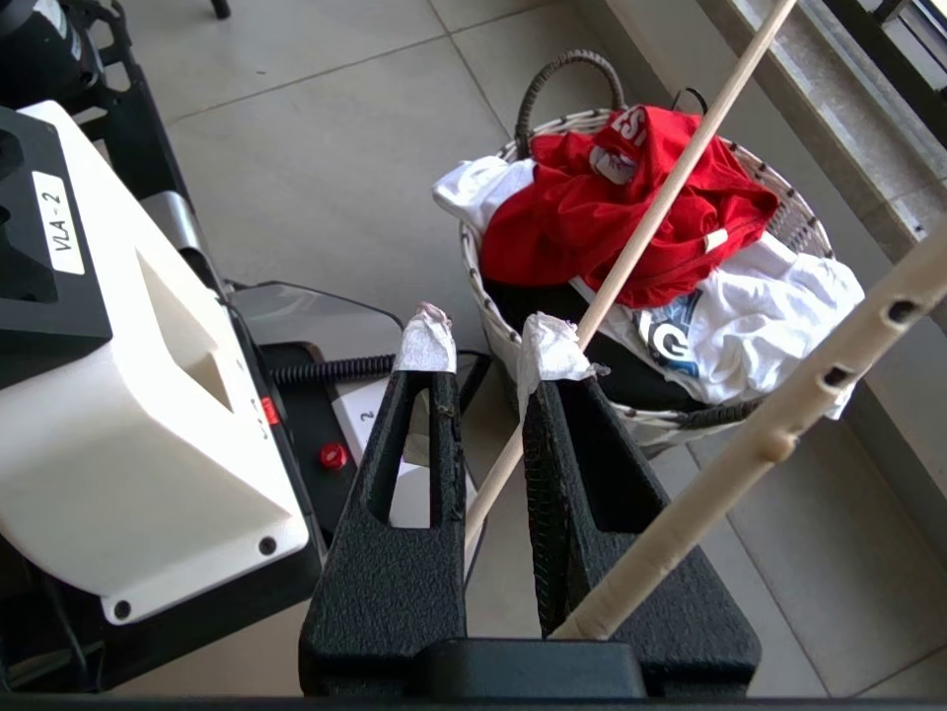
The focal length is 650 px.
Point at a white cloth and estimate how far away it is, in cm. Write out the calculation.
Pixel: (726, 342)
Opposite edges: (655, 366), (851, 272)
Apparent size = √((851 − 655)² + (366 − 272)²) = 217 px
True size ≈ 20.9 cm
Distance = focal length × true size ÷ apparent size = 650 × 20.9 ÷ 217 = 62.6 cm
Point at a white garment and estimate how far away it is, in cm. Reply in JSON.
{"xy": [484, 181], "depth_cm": 65.7}
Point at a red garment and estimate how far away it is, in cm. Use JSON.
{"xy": [563, 225], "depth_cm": 57.2}
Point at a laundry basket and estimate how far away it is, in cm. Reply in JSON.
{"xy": [664, 428], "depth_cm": 56.7}
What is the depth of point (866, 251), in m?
0.774
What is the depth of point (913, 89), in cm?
73.4
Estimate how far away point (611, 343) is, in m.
0.616
